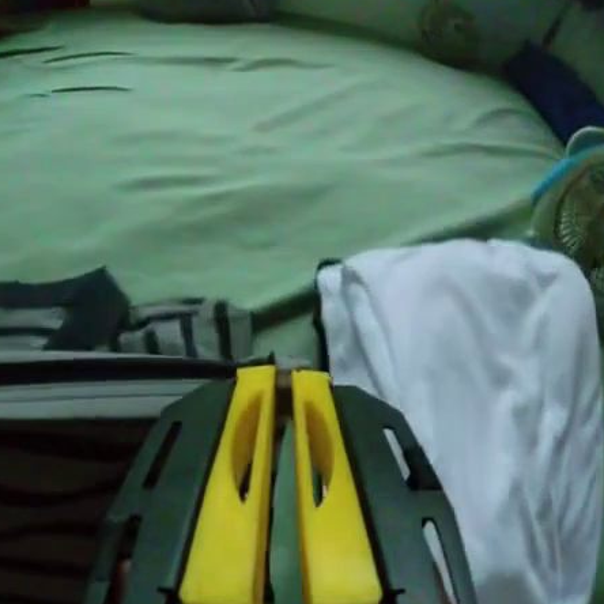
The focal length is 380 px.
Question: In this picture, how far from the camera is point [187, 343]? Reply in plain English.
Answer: In camera coordinates, point [187, 343] has a depth of 32.2 cm.

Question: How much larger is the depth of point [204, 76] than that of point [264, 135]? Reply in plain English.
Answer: The extra depth of point [204, 76] over point [264, 135] is 11.8 cm.

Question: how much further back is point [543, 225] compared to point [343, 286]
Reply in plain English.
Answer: The front-to-back separation from point [343, 286] back to point [543, 225] is 21.5 cm.

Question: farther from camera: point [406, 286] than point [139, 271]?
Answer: no

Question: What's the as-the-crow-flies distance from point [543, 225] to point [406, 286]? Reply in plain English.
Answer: Measured in 3D, the distance from point [543, 225] to point [406, 286] is 39.9 cm.

